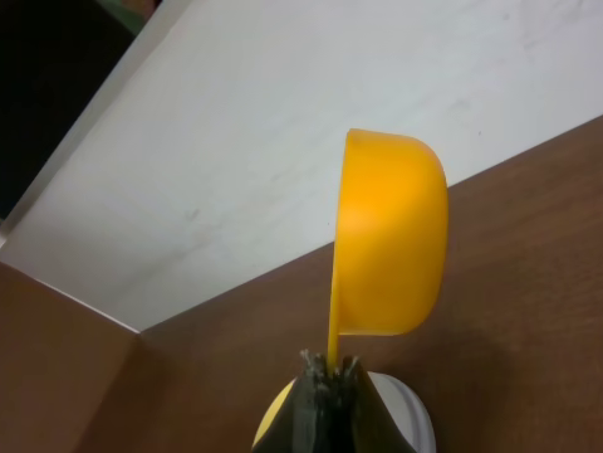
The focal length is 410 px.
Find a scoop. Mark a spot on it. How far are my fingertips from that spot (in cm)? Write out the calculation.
Where the fingertips would meet: at (338, 376), depth ≈ 9.5 cm
Scoop: at (391, 208), depth ≈ 10.1 cm
Ahead = object depth − fingertip depth = 10.1 − 9.5 = 0.6 cm
Right of the fingertips ≈ 1.3 cm
Down from the fingertips ≈ -3.9 cm
Distance = √(ahead² + right² + down²) = √(0.6² + 1.3² + (-3.9)²) = 4.2 cm
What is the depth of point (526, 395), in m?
0.32
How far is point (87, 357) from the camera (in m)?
0.94
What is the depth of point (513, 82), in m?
0.44
